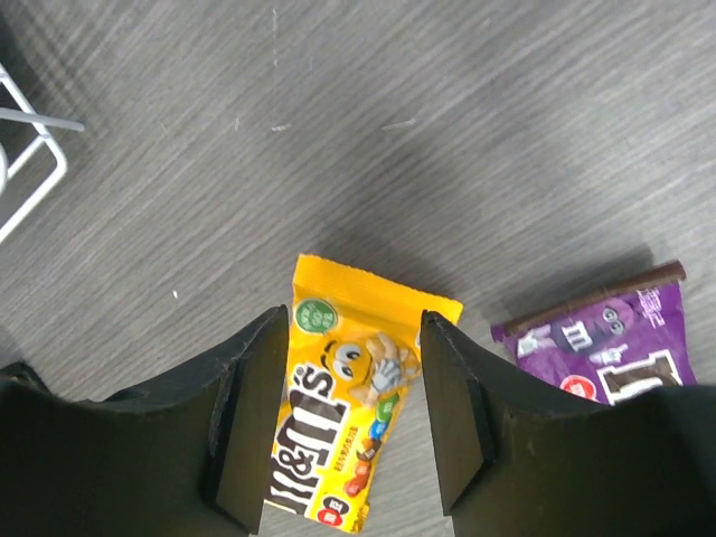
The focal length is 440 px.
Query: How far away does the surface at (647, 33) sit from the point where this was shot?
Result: The camera is 13.5 centimeters from the surface at (647, 33).
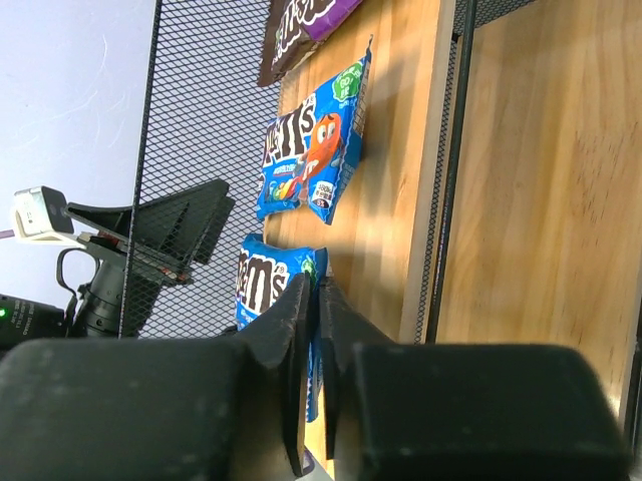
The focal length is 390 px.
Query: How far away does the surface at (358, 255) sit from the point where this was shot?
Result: The camera is 16.1 centimeters from the surface at (358, 255).
